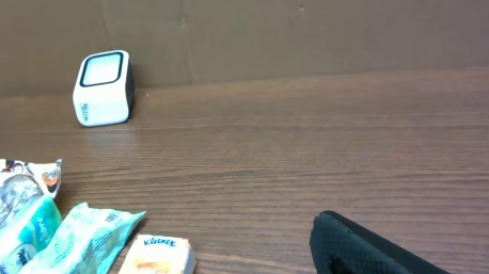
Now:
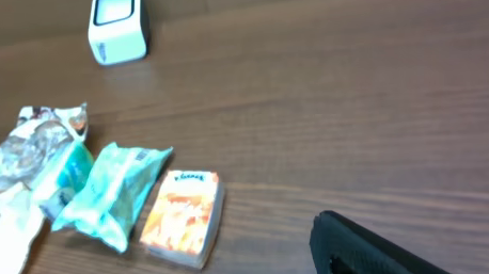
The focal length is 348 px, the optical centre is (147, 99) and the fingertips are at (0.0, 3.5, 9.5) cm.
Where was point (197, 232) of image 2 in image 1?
out of view
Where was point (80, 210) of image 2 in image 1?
[39, 270]
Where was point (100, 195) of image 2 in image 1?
[63, 256]
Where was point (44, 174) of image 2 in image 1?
[6, 230]
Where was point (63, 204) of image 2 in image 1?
[21, 262]
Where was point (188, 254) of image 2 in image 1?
out of view
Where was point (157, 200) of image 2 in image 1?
[123, 266]
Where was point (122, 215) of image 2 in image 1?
out of view
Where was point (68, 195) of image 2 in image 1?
[29, 253]
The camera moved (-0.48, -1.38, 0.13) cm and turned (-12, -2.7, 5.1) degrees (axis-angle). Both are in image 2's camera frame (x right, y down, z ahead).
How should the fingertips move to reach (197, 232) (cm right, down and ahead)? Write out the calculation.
Same point in image 1: out of view, so can't triangulate
Estimated depth ≈ 26.8 cm
Right of the camera = (x − centre x) × depth / focal length = (197 − 147) × 26.8 / 348 = 3.9 cm
Down from the camera = (y − centre y) × depth / focal length = (232 − 99) × 26.8 / 348 = 10.2 cm
From the fingertips = (right, down, depth) − fingertips = (3.9, 10.2, 26.8) − (0.0, 3.5, 9.5) = (3.9, 6.7, 17.3) cm
Between the fingers? no
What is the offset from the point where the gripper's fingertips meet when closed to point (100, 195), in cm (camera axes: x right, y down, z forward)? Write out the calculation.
Same point in image 1: (63, 256)
Lens distortion: small, but the point shifts too little to triangulate reliably
Estimated depth ≈ 31.6 cm
Right of the camera = (x − centre x) × depth / focal length = (100 − 147) × 31.6 / 348 = -4.3 cm
Down from the camera = (y − centre y) × depth / focal length = (195 − 99) × 31.6 / 348 = 8.7 cm
From the fingertips = (right, down, depth) − fingertips = (-4.3, 8.7, 31.6) − (0.0, 3.5, 9.5) = (-4.3, 5.2, 22.1) cm
Between the fingers? no
